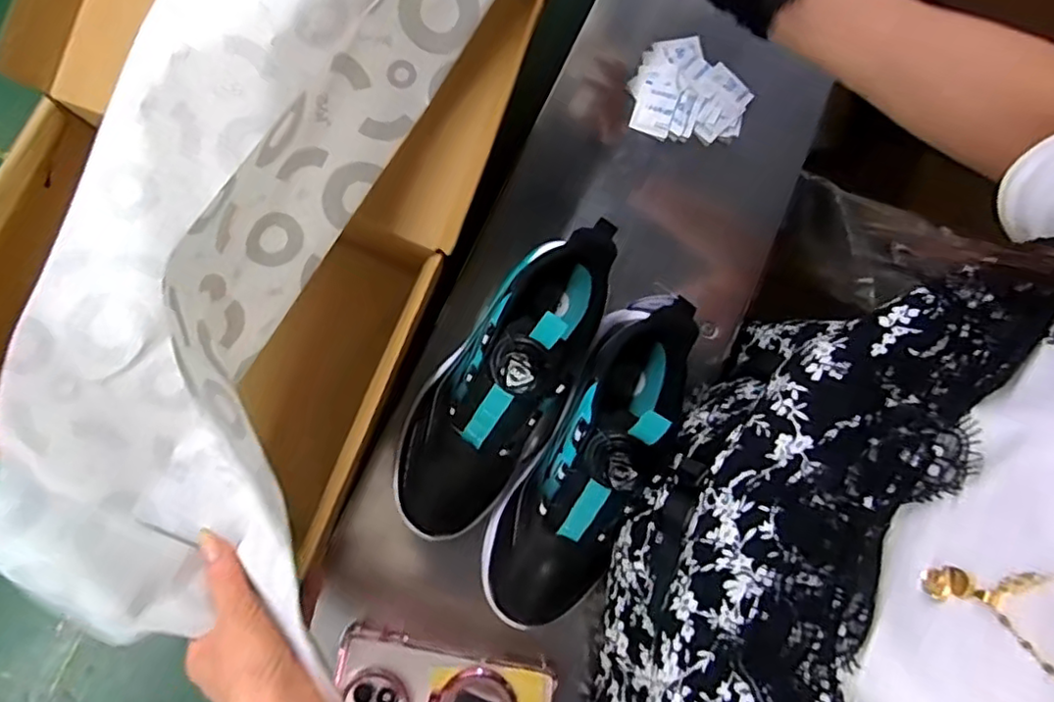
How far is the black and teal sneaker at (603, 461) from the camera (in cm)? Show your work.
Edges: (687, 301), (505, 622)
Actual size parallel to the image plane ≈ 26.5 cm
Apparent size = √((687 - 505)² + (622 - 301)²) = 369 px
Focal length ≈ 620 px
Depth = focal length × actual size / apparent size = 620 × 26.5 / 369 = 44.5 cm
